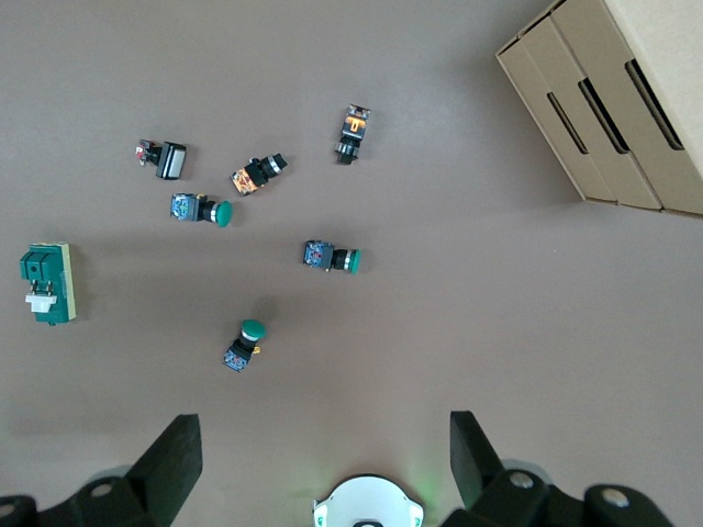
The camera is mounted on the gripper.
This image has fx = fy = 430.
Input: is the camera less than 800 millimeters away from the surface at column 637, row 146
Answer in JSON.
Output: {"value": true}
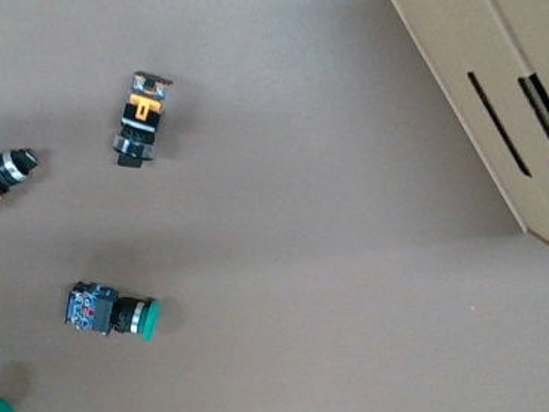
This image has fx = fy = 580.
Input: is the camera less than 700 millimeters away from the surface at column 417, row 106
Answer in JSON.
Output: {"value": true}
